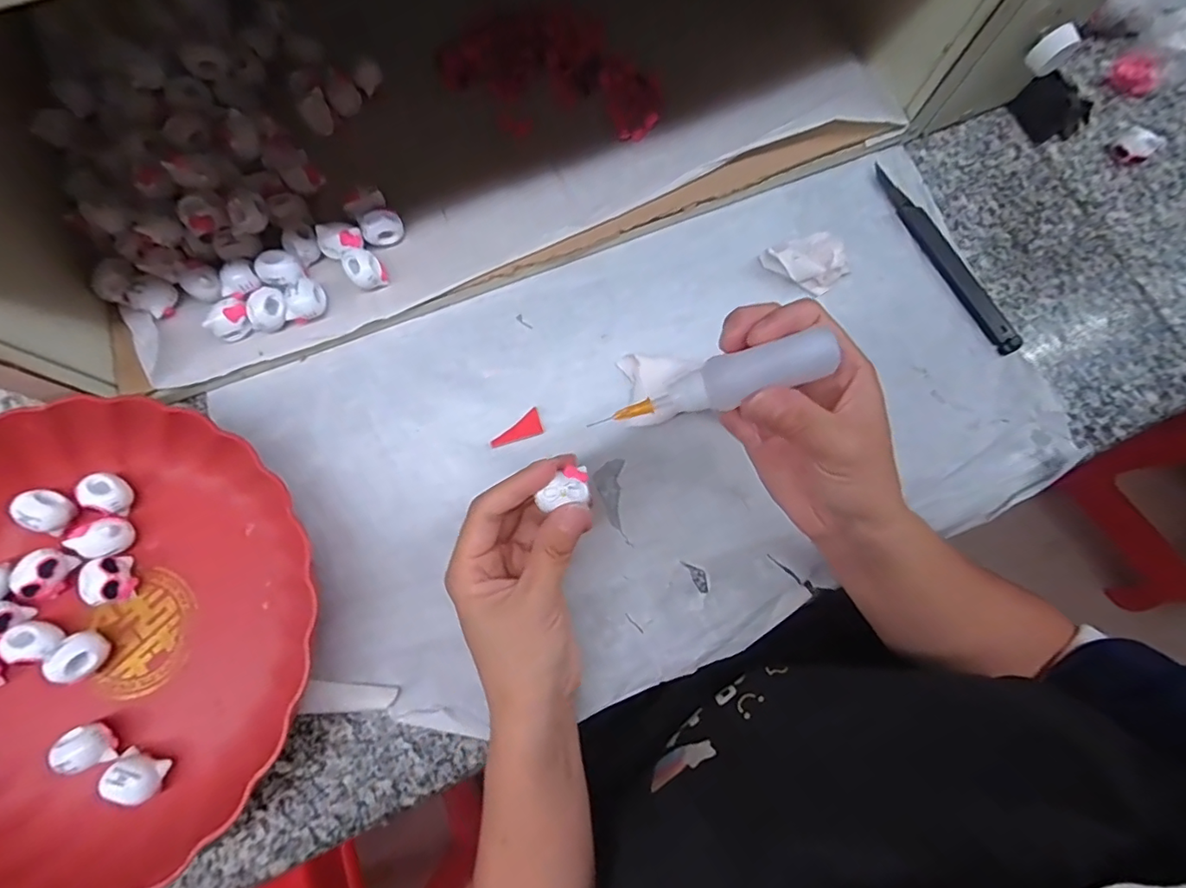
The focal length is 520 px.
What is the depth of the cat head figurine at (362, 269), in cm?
32.2
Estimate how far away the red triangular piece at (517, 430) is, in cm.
32.7
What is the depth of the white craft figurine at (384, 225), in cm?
33.3
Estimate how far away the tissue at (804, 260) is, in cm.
35.1
